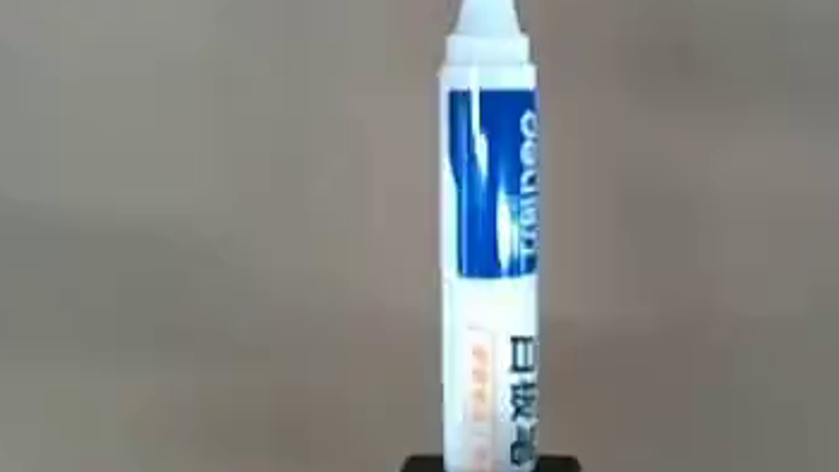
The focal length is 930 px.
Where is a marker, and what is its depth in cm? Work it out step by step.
Position in the image: (487, 118)
Endpoints: (444, 322), (535, 321)
Span in the image = √((535 - 444)² + (322 - 321)²) = 91 px
Physical span ≈ 1.3 cm
Depth = focal length · physical span / span in the image = 930 · 1.3 / 91 = 13.3 cm
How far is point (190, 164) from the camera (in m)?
0.224
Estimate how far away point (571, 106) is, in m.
0.228
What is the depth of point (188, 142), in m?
0.222
